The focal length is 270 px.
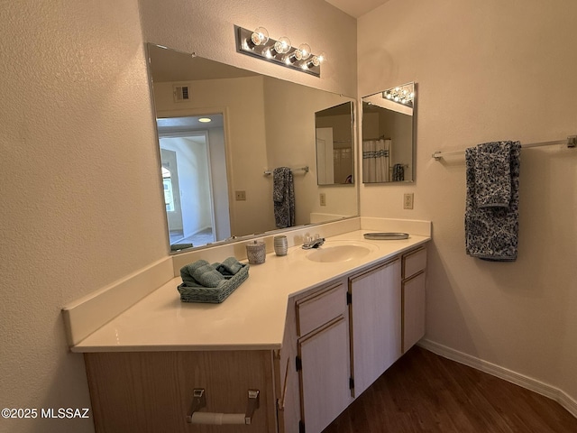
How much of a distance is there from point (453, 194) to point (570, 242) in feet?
1.92

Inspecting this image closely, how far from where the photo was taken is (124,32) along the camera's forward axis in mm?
995

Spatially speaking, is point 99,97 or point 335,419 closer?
point 99,97

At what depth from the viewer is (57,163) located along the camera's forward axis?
0.71 meters

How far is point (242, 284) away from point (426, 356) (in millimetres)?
1585

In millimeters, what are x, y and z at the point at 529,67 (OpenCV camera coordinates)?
(1263, -781, 1395)

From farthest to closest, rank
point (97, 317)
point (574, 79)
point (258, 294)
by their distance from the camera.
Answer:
point (574, 79) → point (258, 294) → point (97, 317)

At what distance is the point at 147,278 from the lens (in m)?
1.07

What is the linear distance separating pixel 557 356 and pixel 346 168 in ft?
5.47

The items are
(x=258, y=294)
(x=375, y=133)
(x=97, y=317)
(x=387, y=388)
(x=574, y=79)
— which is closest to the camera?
(x=97, y=317)

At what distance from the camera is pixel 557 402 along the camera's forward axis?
1.46m

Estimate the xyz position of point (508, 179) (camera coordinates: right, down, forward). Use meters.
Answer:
(1.14, -0.19, 1.38)

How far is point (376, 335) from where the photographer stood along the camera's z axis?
1.50m

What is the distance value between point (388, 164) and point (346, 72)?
78 cm

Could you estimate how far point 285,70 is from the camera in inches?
66.1

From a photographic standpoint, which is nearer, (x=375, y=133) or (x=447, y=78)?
(x=447, y=78)

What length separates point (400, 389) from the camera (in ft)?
5.35

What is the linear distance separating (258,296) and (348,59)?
1926 millimetres

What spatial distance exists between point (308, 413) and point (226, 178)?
3.87ft

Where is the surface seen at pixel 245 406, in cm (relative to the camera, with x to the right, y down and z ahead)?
(-12, 54, 75)

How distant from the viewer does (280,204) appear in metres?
1.69

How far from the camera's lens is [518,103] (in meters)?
1.44
